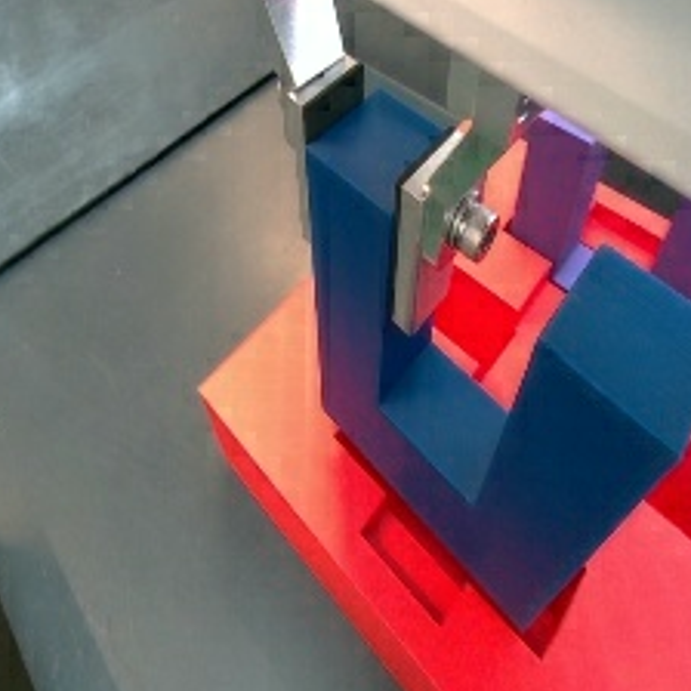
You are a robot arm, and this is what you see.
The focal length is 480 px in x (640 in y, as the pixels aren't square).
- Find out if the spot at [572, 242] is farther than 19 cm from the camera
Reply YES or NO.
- YES.
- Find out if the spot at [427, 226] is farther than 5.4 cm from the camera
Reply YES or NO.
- YES.
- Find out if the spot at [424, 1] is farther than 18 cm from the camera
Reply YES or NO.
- NO.
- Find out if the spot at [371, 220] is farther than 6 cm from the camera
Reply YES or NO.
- YES.
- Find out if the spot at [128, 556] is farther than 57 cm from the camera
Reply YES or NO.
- NO.
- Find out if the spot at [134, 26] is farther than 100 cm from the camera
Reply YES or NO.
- NO.
